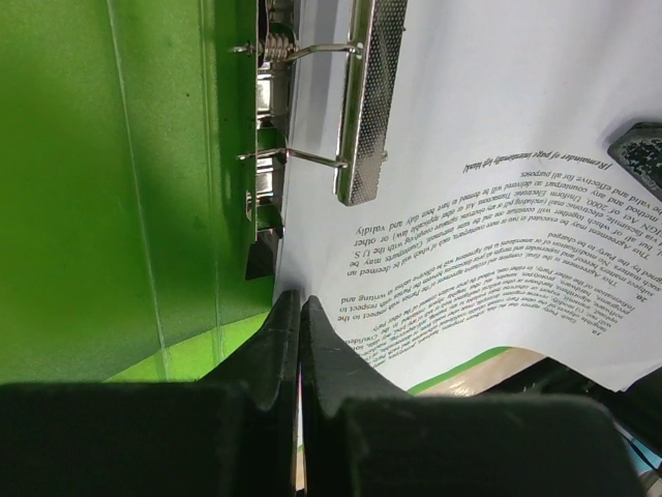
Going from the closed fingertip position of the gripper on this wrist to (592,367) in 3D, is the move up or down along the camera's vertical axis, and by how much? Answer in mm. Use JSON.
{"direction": "down", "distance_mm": 52}

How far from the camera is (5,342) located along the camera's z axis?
106mm

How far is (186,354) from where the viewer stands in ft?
0.467

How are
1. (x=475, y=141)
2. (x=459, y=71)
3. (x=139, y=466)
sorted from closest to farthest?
(x=139, y=466), (x=459, y=71), (x=475, y=141)

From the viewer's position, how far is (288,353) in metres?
0.094

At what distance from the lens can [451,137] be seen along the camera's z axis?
0.475ft

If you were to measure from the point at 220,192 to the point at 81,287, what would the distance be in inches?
1.72

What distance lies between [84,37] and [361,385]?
8.4cm

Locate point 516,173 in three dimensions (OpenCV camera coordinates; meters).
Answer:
(0.070, -0.029, 0.175)

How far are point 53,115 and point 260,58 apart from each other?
0.045 metres

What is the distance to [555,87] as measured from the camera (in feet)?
0.521

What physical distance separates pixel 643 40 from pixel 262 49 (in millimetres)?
148

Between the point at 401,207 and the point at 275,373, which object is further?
the point at 401,207

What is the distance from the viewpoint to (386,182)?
0.458 ft

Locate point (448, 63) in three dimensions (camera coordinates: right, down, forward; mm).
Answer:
(33, -52, 128)

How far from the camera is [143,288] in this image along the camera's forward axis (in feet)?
0.395

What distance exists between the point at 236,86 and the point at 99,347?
8.2cm

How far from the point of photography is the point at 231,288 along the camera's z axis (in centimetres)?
13.8

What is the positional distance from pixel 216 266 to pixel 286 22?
2.70 inches

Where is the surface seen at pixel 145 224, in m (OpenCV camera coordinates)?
(-0.047, -0.006, 0.111)

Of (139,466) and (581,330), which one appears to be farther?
(581,330)

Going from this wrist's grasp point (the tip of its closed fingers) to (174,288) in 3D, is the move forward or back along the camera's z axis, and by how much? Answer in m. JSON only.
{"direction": "back", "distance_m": 0.022}

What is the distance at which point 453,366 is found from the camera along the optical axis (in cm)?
24.2

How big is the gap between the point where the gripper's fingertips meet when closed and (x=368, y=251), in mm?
30

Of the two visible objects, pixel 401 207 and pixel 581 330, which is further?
pixel 581 330

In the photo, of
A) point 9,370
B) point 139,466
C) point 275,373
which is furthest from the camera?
point 9,370

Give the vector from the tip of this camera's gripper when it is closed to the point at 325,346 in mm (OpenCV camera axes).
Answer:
(10, 2, -51)
